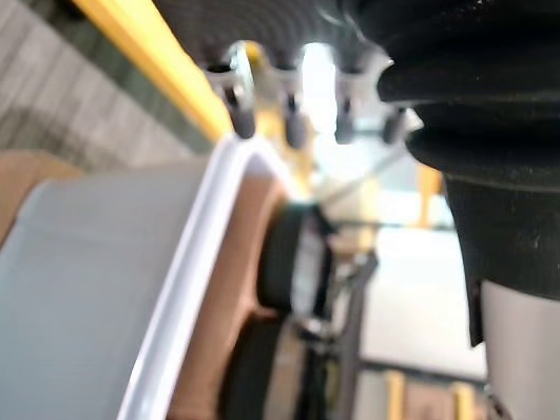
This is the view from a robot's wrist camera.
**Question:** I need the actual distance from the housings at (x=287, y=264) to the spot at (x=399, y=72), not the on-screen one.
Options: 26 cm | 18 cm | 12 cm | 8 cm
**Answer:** 26 cm

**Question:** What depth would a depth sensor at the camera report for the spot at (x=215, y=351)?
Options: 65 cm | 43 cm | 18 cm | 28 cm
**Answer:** 28 cm

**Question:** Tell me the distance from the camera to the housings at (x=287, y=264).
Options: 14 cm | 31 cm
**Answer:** 31 cm

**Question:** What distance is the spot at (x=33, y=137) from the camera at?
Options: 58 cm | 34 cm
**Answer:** 58 cm

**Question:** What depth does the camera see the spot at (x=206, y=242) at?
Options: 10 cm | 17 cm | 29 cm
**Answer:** 29 cm

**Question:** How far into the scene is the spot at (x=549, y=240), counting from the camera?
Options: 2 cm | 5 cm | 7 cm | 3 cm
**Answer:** 7 cm

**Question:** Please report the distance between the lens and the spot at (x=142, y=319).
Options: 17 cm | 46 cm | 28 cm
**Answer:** 28 cm

